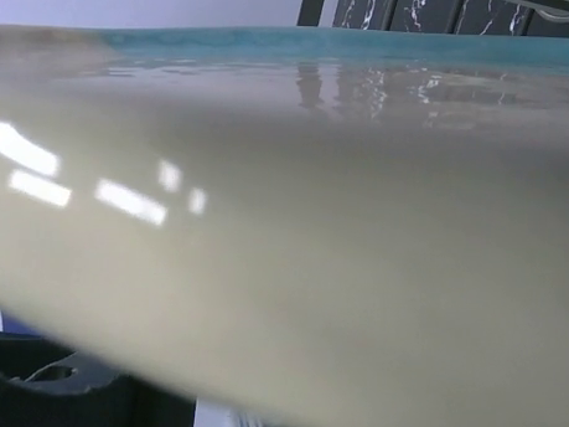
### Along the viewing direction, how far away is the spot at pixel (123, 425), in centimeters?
6.3

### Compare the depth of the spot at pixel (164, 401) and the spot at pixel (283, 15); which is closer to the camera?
spot at pixel (164, 401)

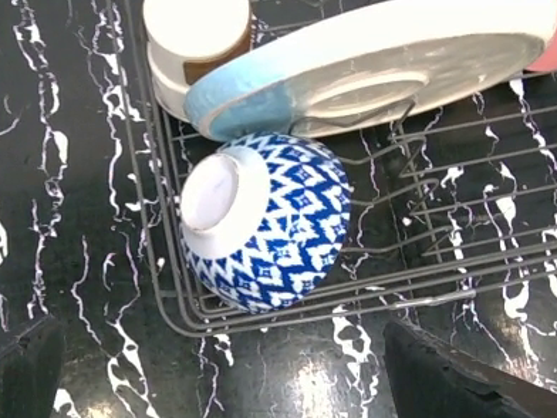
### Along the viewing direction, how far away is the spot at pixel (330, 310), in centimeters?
40.7

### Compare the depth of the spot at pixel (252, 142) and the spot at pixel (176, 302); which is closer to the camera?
spot at pixel (252, 142)

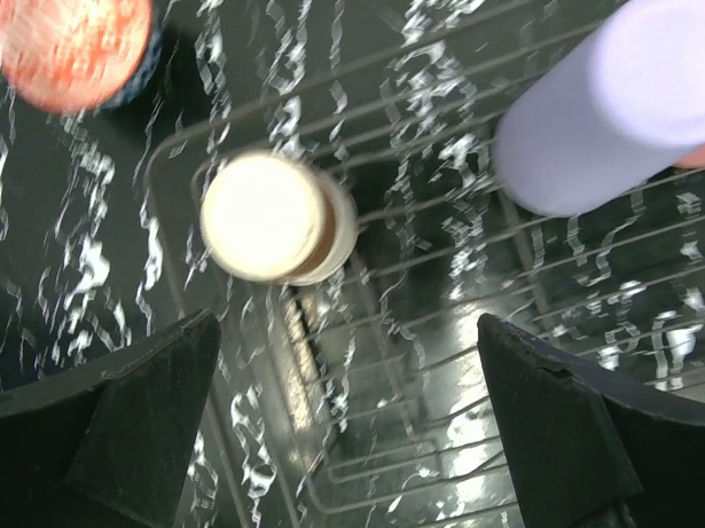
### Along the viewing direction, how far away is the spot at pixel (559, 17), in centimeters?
31.4

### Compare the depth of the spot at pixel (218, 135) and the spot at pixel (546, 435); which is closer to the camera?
spot at pixel (546, 435)

